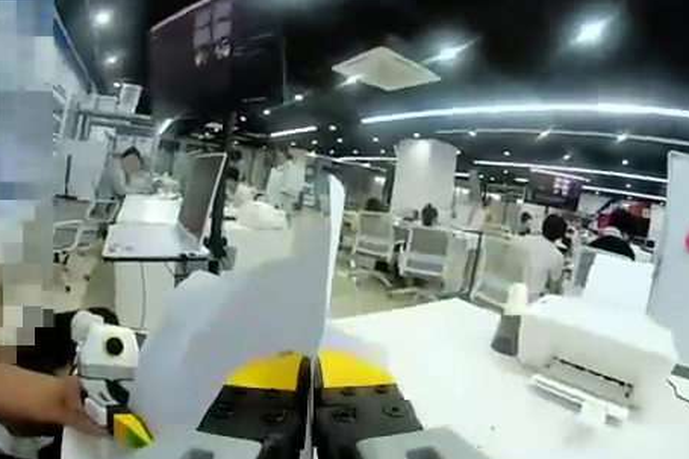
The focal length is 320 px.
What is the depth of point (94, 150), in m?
3.519
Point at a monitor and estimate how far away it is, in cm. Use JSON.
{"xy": [208, 167], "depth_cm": 84.1}
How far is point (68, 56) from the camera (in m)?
2.725
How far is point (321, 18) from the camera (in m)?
2.717
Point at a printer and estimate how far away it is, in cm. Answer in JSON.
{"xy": [568, 334], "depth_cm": 47.4}
